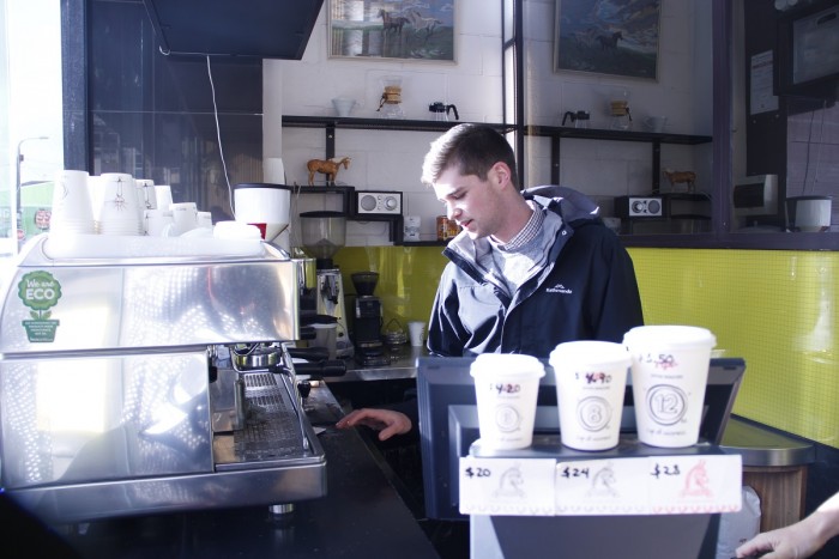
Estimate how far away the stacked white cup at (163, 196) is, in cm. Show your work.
Endpoints: (163, 185), (163, 210)
True span ≈ 6.9 cm
Span in the image = 210 − 185 = 25 px
Focal length ≈ 690 px
Depth = focal length × true span ÷ span in the image = 690 × 6.9 ÷ 25 = 190.4 cm
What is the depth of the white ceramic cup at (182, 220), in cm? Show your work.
Endpoints: (182, 202), (182, 234)
True span ≈ 8.3 cm
Span in the image = 234 − 202 = 32 px
Depth = focal length × true span ÷ span in the image = 690 × 8.3 ÷ 32 = 179.0 cm
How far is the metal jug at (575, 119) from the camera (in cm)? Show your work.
Endpoints: (561, 118), (590, 118)
True span ≈ 16.8 cm
Span in the image = 590 − 561 = 29 px
Depth = focal length × true span ÷ span in the image = 690 × 16.8 ÷ 29 = 399.7 cm
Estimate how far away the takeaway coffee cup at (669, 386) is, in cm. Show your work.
Endpoints: (669, 325), (669, 448)
True span ≈ 13.6 cm
Span in the image = 448 − 325 = 123 px
Depth = focal length × true span ÷ span in the image = 690 × 13.6 ÷ 123 = 76.3 cm
